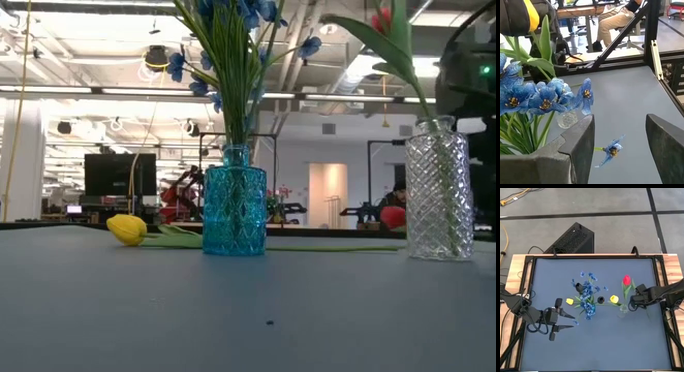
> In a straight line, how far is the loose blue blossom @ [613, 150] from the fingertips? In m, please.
Estimated at 0.03 meters.
